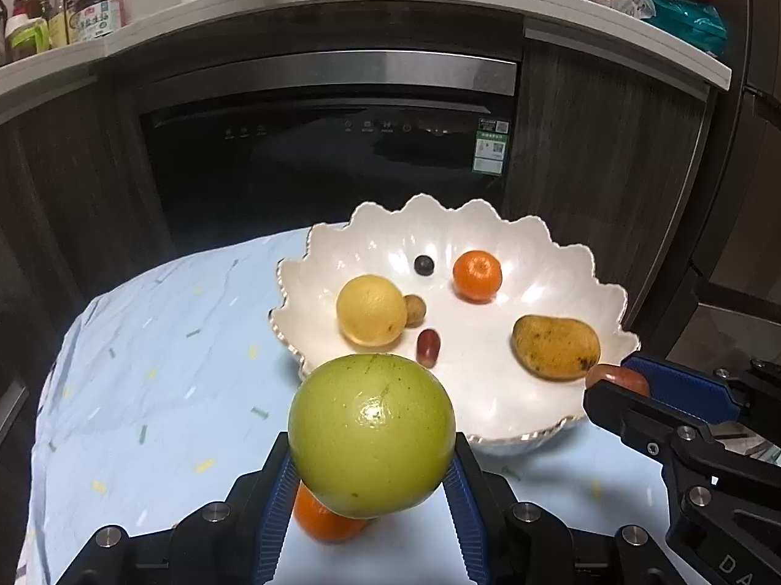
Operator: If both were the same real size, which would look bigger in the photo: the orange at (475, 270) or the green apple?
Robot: the green apple
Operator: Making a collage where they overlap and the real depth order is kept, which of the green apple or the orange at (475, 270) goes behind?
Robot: the orange
